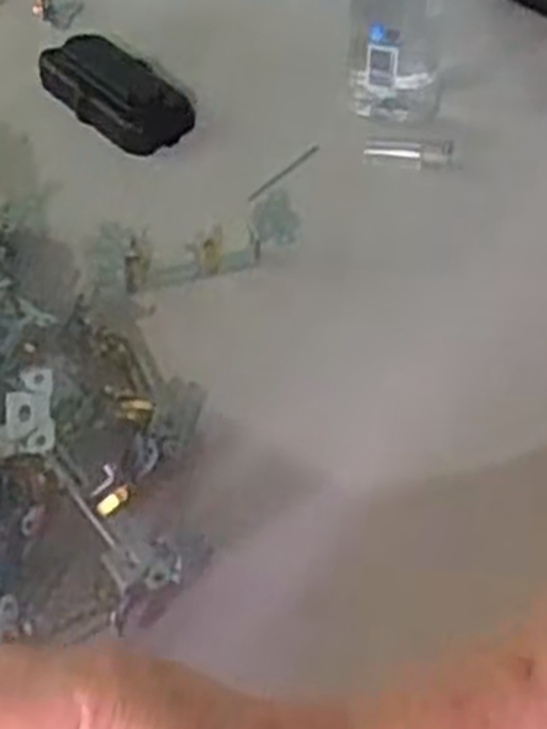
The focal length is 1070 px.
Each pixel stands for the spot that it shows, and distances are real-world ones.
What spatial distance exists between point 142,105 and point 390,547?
1.034 ft

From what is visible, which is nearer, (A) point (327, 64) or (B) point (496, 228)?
(B) point (496, 228)

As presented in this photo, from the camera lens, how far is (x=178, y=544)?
1.478 feet

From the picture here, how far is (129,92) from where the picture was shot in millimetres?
635

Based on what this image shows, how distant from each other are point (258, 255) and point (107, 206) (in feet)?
0.322

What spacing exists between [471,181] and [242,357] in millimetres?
193

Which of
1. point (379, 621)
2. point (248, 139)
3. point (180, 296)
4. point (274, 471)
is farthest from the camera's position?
point (248, 139)

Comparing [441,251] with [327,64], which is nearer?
[441,251]

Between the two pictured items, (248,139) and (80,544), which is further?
(248,139)

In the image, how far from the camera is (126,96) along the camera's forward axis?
0.635 meters

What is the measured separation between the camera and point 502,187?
621 mm

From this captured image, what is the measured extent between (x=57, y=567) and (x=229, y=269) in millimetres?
190

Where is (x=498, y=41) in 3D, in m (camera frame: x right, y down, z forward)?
(0.154, -0.222, 0.716)

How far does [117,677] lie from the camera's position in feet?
1.014

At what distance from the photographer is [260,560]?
0.457 m

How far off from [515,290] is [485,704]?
0.281 m

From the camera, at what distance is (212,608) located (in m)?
0.438

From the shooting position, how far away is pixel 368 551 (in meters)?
0.457

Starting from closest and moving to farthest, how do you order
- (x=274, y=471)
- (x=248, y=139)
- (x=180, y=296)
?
(x=274, y=471) → (x=180, y=296) → (x=248, y=139)

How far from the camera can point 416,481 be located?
481 mm

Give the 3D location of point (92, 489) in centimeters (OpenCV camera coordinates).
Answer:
(-7.6, 5.2, 45.9)

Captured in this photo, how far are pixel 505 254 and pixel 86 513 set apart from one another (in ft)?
0.892

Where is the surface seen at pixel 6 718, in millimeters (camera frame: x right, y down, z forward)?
(-72, 96, 303)
